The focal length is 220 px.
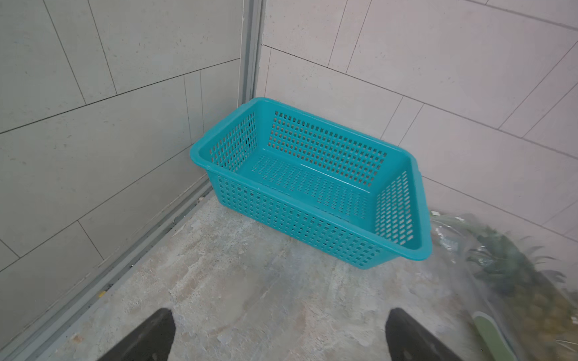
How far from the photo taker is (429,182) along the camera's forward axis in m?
0.478

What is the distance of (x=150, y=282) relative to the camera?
27.2 centimetres

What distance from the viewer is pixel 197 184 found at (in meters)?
0.423

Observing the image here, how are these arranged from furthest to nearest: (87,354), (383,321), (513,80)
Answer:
(513,80)
(383,321)
(87,354)

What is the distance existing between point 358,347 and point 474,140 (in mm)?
384

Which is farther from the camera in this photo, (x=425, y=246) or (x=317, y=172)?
(x=317, y=172)

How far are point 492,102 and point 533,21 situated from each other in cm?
10.0

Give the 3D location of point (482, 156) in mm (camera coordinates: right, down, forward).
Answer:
(350, -40, 418)

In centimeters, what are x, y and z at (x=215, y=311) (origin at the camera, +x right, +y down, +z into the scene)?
(-9.0, 15.0, 26.3)

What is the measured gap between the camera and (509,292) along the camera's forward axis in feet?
1.065

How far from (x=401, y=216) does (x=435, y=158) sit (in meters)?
0.176

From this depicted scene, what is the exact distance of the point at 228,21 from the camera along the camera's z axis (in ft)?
1.253

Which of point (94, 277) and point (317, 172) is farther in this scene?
point (317, 172)

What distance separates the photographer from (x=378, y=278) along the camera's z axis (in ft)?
1.110

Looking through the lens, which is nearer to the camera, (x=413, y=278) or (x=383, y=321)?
(x=383, y=321)

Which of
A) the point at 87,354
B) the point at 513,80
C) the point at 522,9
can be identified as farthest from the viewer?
the point at 513,80

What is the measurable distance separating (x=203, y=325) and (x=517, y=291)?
42.3 centimetres

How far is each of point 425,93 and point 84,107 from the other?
0.492 m

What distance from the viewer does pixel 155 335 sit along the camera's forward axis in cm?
7.8

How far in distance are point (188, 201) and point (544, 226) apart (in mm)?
663

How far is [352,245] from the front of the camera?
1.011 feet

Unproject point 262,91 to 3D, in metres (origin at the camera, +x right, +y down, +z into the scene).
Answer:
(-0.061, -0.187, 0.510)

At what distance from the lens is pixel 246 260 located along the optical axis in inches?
12.48
